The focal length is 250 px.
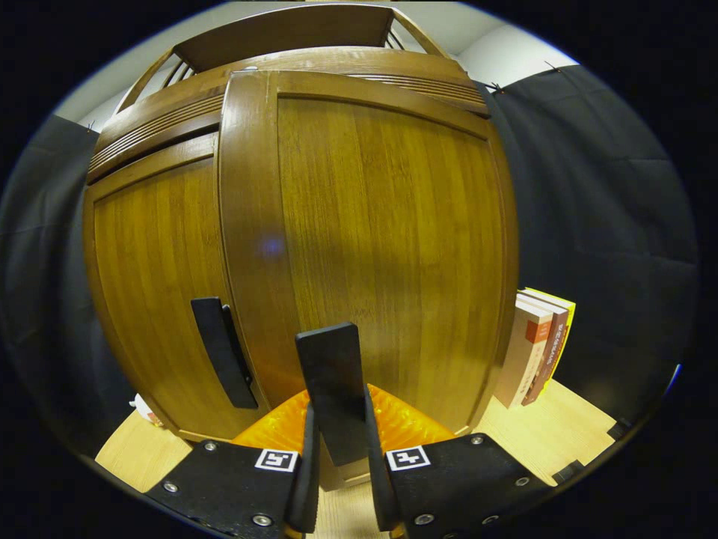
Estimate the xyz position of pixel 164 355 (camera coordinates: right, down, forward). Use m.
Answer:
(-0.253, 0.128, 0.217)

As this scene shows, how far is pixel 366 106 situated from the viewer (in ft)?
0.488

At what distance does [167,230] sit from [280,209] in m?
0.176

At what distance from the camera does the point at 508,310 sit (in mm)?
261

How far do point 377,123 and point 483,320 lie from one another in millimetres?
250

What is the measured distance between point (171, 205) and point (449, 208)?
0.926ft

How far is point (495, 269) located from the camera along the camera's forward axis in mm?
239

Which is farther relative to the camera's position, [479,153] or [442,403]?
[442,403]

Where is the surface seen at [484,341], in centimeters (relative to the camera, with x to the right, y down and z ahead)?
(15.8, 10.0, 25.6)

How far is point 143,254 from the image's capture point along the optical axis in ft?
0.629

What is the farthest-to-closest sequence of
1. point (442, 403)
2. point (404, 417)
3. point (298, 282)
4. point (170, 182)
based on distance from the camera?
1. point (442, 403)
2. point (170, 182)
3. point (298, 282)
4. point (404, 417)

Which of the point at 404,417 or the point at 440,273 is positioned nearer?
the point at 404,417

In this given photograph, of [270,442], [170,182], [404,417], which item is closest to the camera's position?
[270,442]

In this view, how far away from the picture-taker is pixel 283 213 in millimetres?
135

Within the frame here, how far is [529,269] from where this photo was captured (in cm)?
87.3

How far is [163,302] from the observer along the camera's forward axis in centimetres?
20.7

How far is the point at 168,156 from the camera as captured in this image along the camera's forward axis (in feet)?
0.573

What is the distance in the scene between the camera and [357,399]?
111 millimetres

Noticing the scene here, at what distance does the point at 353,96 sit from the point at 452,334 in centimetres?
26.4

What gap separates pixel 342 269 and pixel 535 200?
3.816ft

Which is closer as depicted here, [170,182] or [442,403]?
[170,182]

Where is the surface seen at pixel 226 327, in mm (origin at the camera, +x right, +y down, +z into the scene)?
(-126, 63, 196)

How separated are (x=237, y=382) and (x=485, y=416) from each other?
547mm
